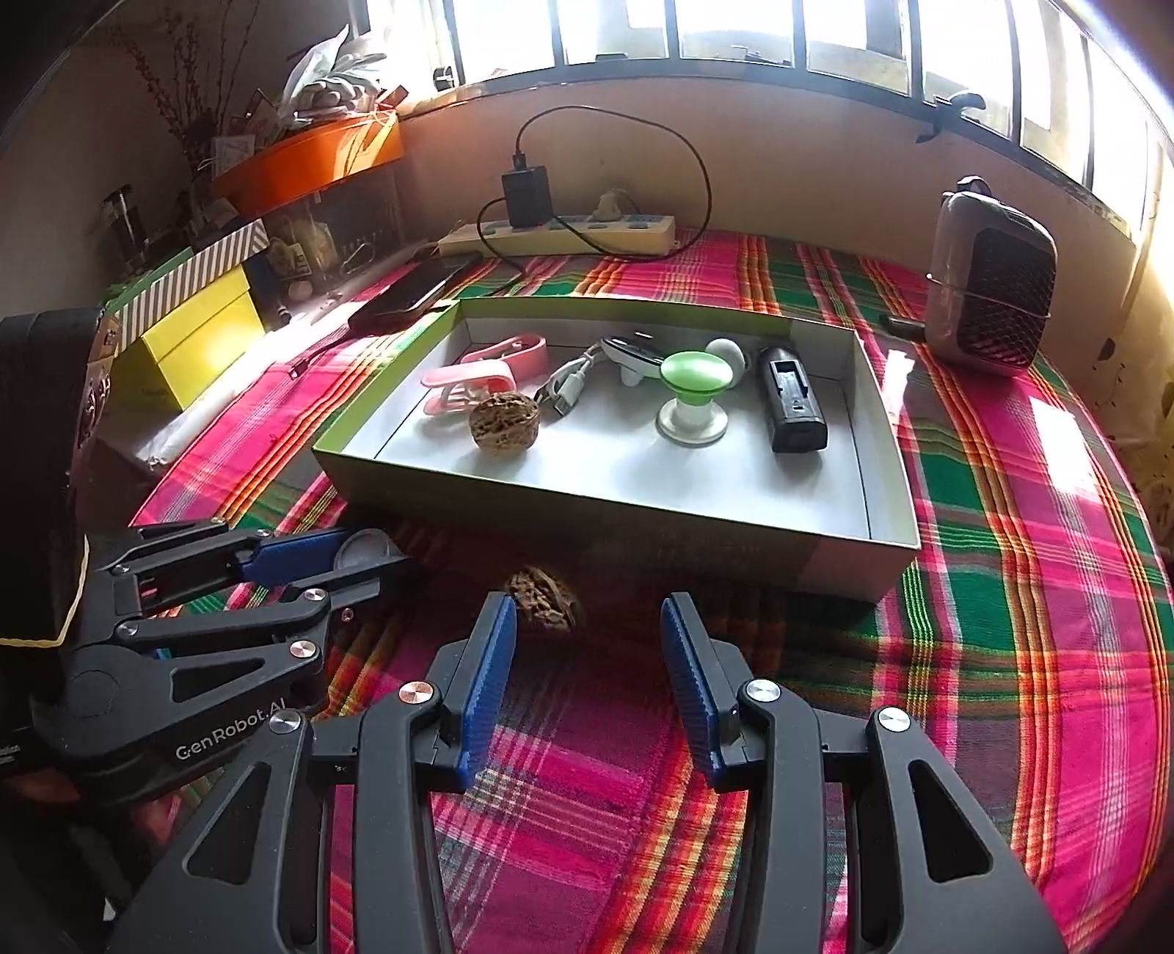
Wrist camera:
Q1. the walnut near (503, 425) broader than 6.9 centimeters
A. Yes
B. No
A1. B.

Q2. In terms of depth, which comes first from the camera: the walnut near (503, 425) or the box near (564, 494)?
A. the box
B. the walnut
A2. A.

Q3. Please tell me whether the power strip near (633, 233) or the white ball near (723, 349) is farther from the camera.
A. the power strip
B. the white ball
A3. A.

